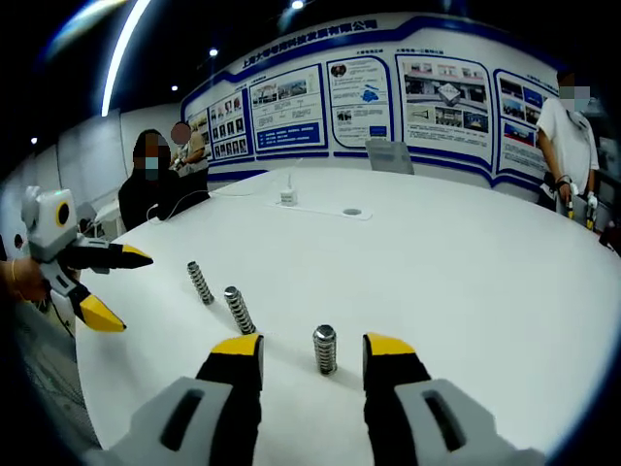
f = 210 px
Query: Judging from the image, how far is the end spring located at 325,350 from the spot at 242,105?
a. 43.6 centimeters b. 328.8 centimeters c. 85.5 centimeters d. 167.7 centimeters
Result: b. 328.8 centimeters
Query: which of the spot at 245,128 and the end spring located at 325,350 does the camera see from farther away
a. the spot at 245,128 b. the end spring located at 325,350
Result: a. the spot at 245,128
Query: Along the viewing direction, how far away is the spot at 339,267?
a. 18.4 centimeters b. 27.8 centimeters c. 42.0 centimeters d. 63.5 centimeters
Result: b. 27.8 centimeters
